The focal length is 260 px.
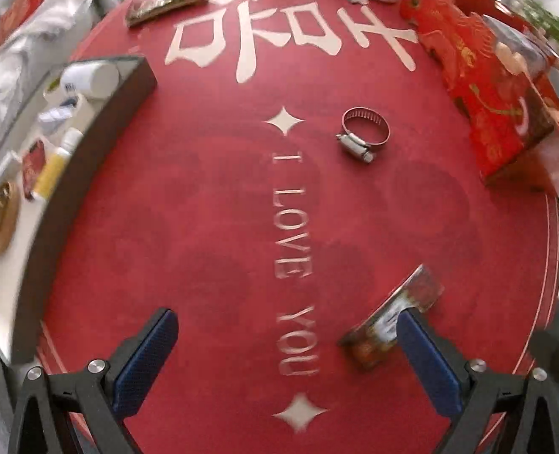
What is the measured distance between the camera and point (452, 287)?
137 millimetres

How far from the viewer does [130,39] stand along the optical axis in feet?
0.76

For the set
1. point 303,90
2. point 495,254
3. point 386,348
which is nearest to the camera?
point 386,348

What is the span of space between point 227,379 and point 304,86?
212mm

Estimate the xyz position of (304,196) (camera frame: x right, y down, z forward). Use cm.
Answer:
(1.5, -1.8, 15.7)

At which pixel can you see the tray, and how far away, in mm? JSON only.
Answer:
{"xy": [82, 184], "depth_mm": 157}

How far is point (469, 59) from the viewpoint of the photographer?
0.14m

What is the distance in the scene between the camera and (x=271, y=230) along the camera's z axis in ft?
0.50

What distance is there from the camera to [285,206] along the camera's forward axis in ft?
0.51

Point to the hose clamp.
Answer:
(363,133)

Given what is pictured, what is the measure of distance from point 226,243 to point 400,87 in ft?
0.63

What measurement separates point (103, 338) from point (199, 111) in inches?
7.04

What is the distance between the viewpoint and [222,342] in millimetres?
134

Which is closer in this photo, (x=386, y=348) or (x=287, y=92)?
(x=386, y=348)

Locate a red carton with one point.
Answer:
[492,95]

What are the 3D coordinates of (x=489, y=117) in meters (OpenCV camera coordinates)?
(0.157, -0.085, 0.135)

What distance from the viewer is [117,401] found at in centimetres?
5.2

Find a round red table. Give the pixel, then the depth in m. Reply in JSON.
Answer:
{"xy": [217, 210], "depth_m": 0.156}

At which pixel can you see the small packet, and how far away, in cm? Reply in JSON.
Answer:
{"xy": [391, 320], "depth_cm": 12.5}

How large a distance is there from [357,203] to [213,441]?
0.17 m

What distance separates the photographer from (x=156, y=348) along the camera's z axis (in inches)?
3.36

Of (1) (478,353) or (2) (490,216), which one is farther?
(2) (490,216)
